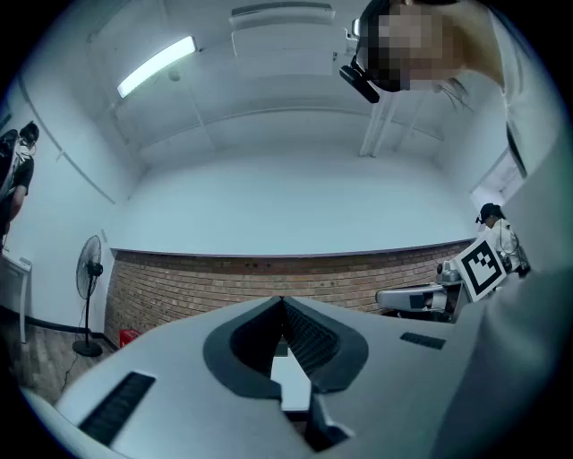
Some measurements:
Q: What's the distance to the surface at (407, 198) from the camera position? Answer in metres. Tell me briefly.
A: 1.32 metres from the camera.
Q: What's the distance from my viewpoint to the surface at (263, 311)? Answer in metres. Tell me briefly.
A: I'd estimate 0.08 metres.
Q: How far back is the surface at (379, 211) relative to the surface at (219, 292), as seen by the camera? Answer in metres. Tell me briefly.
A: It's 0.17 metres farther away.
